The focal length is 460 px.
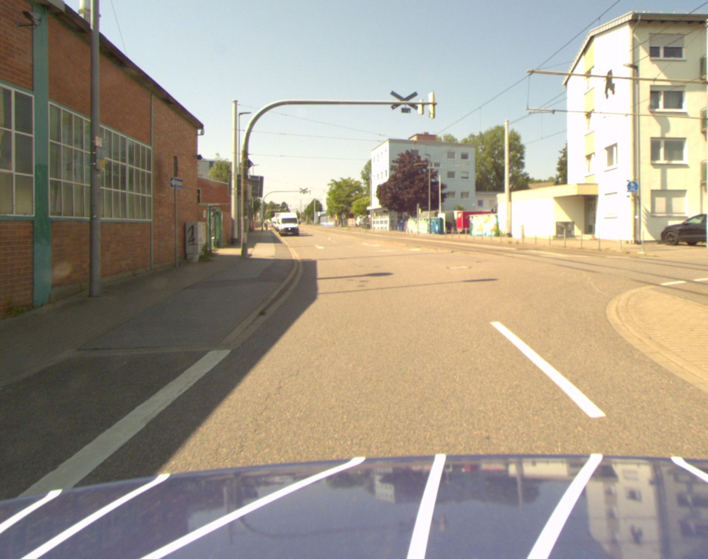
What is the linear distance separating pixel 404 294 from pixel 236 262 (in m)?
10.1

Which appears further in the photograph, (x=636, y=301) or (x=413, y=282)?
(x=413, y=282)

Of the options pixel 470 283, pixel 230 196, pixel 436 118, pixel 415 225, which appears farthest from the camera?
pixel 415 225

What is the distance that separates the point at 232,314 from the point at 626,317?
660 centimetres

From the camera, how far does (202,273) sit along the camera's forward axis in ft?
47.3

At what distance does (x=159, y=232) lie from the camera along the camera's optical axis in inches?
570

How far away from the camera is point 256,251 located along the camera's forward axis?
1014 inches

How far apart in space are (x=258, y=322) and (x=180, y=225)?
945cm

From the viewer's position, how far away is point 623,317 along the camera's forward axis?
645cm

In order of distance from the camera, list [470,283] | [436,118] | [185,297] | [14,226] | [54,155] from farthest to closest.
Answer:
[436,118], [470,283], [185,297], [54,155], [14,226]

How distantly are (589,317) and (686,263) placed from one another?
10891mm

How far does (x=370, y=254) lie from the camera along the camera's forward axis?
22.9 metres

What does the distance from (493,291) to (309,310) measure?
3914 millimetres

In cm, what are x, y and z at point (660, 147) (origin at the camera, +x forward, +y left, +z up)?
(2105, -1608, 681)

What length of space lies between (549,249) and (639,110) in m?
8.55

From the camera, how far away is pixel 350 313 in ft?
27.6

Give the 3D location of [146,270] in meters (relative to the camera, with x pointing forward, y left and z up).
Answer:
(13.48, 5.23, 0.33)

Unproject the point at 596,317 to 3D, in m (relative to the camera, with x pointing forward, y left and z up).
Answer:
(6.79, -3.84, -0.62)

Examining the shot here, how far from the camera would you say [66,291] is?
9.64m

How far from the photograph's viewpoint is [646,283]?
388 inches

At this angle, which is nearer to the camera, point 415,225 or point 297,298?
point 297,298

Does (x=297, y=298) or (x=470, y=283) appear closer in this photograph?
(x=297, y=298)

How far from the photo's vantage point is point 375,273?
14.4 m
